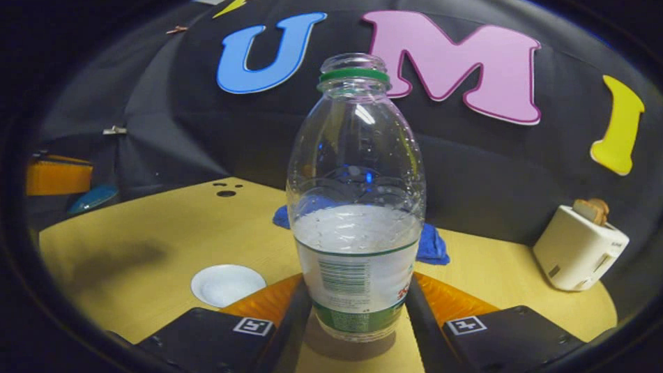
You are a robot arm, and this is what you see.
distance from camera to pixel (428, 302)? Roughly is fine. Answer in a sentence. From where the picture was taken, pixel (428, 302) is about 9 cm away.
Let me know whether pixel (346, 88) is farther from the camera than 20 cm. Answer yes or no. no
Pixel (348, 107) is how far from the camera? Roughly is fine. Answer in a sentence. Measured from the camera, pixel (348, 107) is 9 cm away.
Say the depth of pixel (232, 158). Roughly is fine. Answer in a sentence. The camera sees pixel (232, 158) at a depth of 63 cm.
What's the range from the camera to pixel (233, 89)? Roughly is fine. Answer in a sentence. The range from the camera to pixel (233, 89) is 51 cm.
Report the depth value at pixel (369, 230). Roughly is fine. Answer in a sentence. The camera is separated from pixel (369, 230) by 8 cm.
